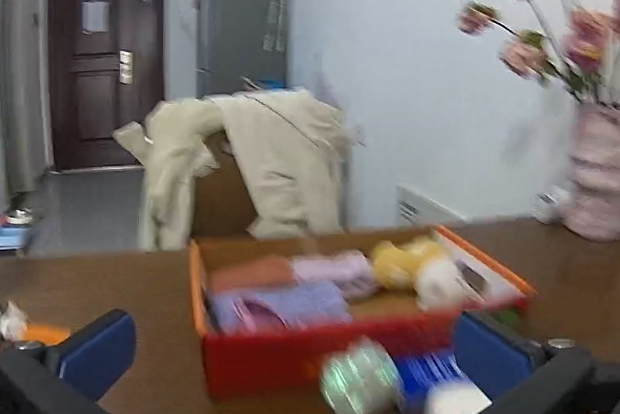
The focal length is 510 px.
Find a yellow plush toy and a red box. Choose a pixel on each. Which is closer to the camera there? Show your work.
Yellow plush toy: at (398, 265), depth ≈ 61.4 cm
Red box: at (277, 360), depth ≈ 41.6 cm
Compare the depths: 41.6 < 61.4
Answer: red box
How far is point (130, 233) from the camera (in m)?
2.986
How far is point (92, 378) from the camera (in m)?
0.109
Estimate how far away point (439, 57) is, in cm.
148.3
